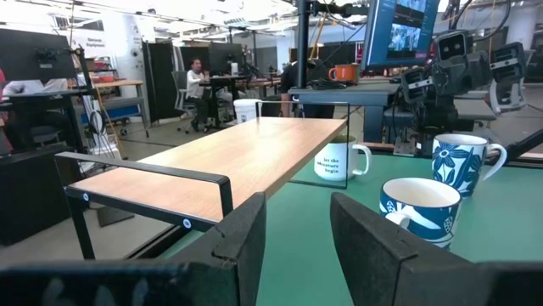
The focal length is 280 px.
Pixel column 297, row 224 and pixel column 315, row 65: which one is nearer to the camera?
pixel column 297, row 224
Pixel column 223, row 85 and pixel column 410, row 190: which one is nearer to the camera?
pixel column 410, row 190
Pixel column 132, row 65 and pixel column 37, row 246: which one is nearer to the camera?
pixel column 37, row 246
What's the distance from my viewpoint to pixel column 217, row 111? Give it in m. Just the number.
4.09
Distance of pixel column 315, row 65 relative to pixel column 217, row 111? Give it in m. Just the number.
2.96
